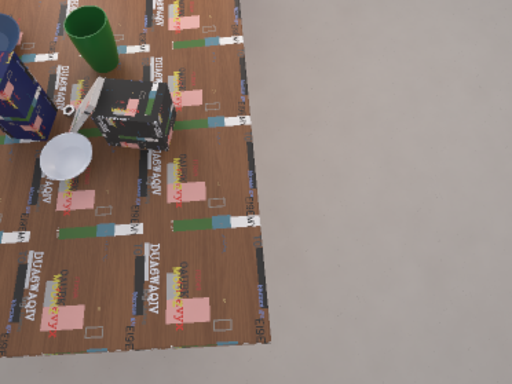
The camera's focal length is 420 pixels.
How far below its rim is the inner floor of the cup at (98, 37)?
9.9 centimeters.
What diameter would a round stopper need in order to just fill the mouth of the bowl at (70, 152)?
8.3 centimeters.
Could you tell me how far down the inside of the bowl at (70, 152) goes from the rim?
1.7 centimeters.
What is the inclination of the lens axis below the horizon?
68 degrees.
